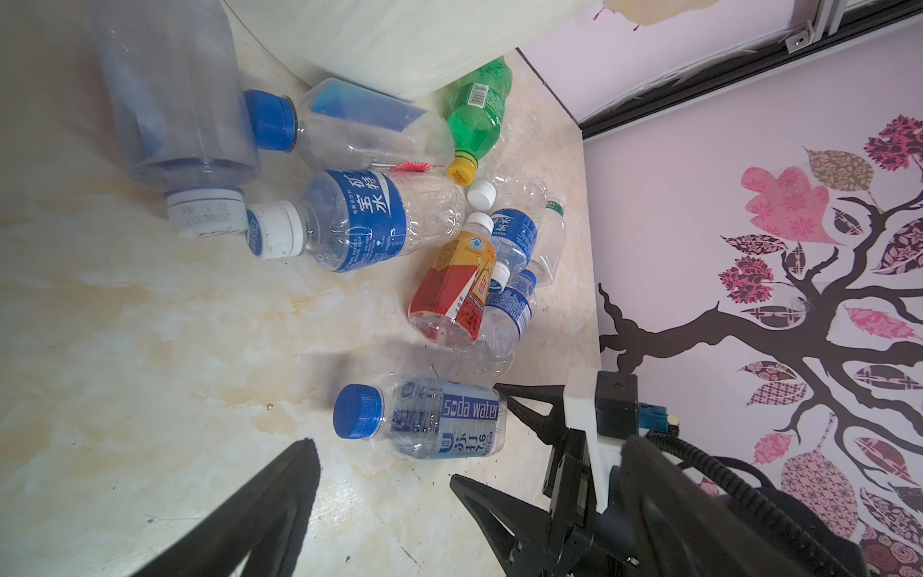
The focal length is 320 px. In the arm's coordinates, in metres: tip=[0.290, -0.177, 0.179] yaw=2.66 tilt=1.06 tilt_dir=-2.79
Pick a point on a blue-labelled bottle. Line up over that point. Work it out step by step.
Blue-labelled bottle: at (428, 417)
Going straight down, the gripper lands at: (252, 408)
Error right in the picture ≈ 0.099 m
Error up in the picture ≈ -0.013 m
Picture right, in the arm's axes = (cos(yaw), sin(yaw)) = (cos(2.66), sin(2.66)) = (-0.886, 0.463)
Picture up, in the arm's axes = (-sin(yaw), cos(yaw)) = (-0.463, -0.886)
Move = error right · picture right + error up · picture up = 0.099 · (-0.886, 0.463) + (-0.013) · (-0.463, -0.886) = (-0.082, 0.057) m
Goal = tip + move = (0.290, -0.177) + (-0.082, 0.057) = (0.208, -0.120) m
Length of the move = √((-0.082)² + 0.057²) = 0.100 m
Lined up already (within 0.02 m)? 0.100 ≥ 0.02, so no
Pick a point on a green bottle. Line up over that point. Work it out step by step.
Green bottle: at (476, 119)
Going straight down, the gripper lands at: (252, 408)
Error right in the picture ≈ 0.156 m
Error up in the picture ≈ 0.258 m
Picture right, in the arm's axes = (cos(yaw), sin(yaw)) = (cos(2.66), sin(2.66)) = (-0.886, 0.463)
Picture up, in the arm's axes = (-sin(yaw), cos(yaw)) = (-0.463, -0.886)
Move = error right · picture right + error up · picture up = 0.156 · (-0.886, 0.463) + 0.258 · (-0.463, -0.886) = (-0.258, -0.156) m
Goal = tip + move = (0.290, -0.177) + (-0.258, -0.156) = (0.032, -0.333) m
Length of the move = √((-0.258)² + (-0.156)²) = 0.301 m
Lined up already (within 0.02 m)? 0.301 ≥ 0.02, so no
